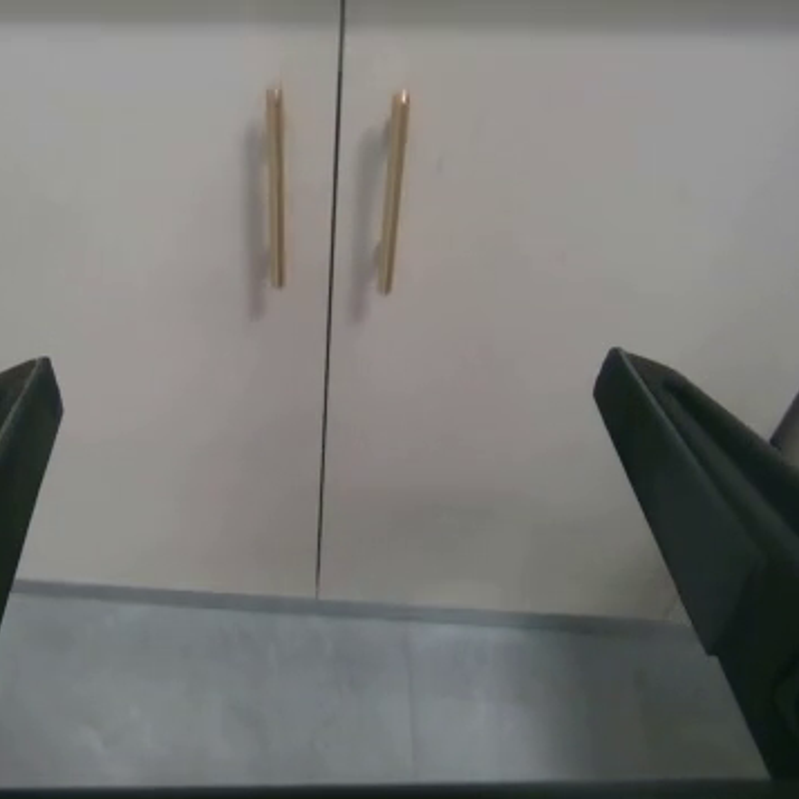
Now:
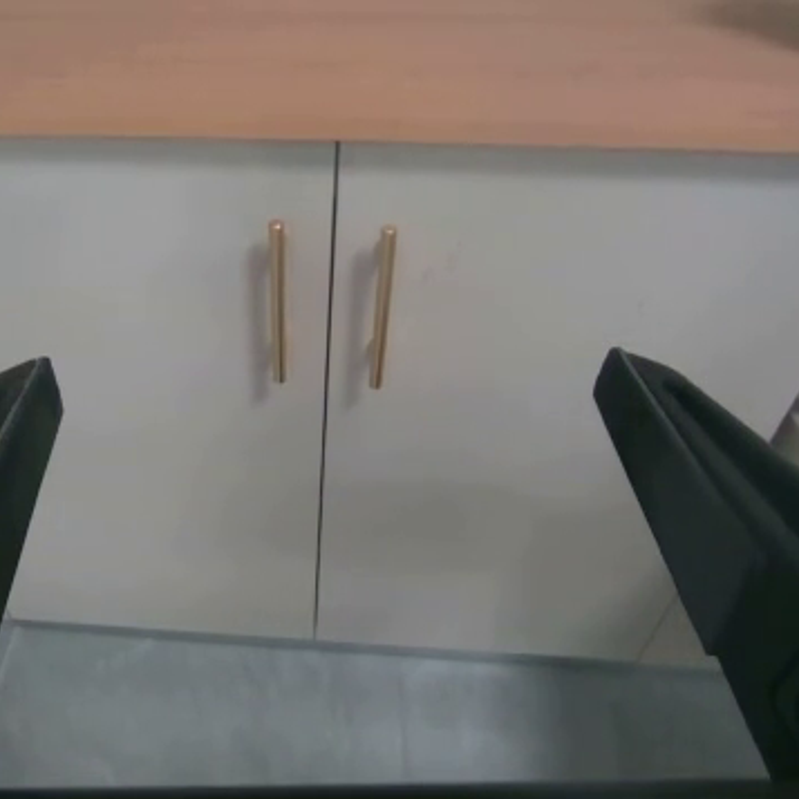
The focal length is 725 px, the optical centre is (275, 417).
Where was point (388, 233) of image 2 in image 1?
[400, 102]
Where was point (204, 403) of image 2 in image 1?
[196, 320]
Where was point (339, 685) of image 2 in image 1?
[343, 652]
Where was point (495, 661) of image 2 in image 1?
[508, 625]
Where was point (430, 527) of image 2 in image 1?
[443, 466]
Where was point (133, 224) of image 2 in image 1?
[114, 100]
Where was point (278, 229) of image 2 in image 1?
[276, 99]
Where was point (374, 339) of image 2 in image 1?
[384, 233]
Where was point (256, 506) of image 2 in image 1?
[253, 444]
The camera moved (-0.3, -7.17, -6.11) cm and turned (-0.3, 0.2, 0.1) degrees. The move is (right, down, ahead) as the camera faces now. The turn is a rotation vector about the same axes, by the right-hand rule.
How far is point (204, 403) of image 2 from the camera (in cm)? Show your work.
Match in image 1: (196, 320)
Lens distortion: small
Without the rotation = (196, 320) rotated by (0.3, -0.2, -0.1) degrees = (193, 316)
Shift in y = 316 - 403 = -87 px
Pixels from centre = 316 - 417 = -101 px
Depth = (focal length * move down - pixels from centre * move ahead) / shift = (725 * (-7.17) - (-101) * (-6.11)) / (-87) = (-5198.25 - 617.11) / (-87) = -5815.36 / (-87) = 66.8 cm
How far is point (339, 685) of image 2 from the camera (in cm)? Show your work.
Match in image 1: (343, 652)
Lens distortion: small
Without the rotation = (343, 652) rotated by (0.3, -0.2, -0.1) degrees = (341, 648)
Shift in y = 648 - 685 = -37 px
Pixels from centre = 648 - 417 = 231 px
Depth = (focal length * move down - pixels from centre * move ahead) / shift = (725 * (-7.17) - 231 * (-6.11)) / (-37) = (-5198.25 - (-1411.41)) / (-37) = -3786.84 / (-37) = 102.3 cm
